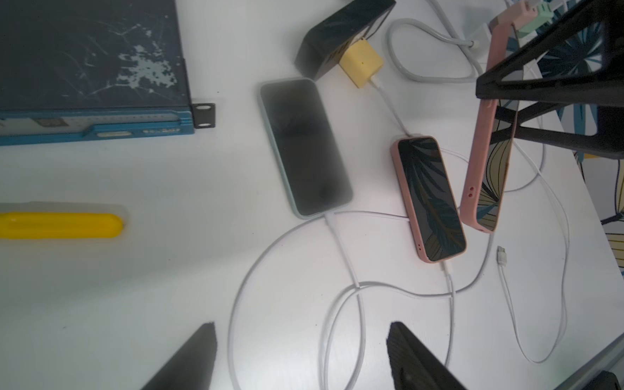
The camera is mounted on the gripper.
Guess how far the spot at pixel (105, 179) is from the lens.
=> About 19.4 centimeters.
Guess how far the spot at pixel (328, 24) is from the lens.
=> About 26.2 centimeters.
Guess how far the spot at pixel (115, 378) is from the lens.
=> About 16.8 centimeters.
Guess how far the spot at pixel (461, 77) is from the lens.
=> About 41.4 centimeters.
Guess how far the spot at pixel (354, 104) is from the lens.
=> About 31.5 centimeters.
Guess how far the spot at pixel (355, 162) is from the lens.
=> About 29.5 centimeters.
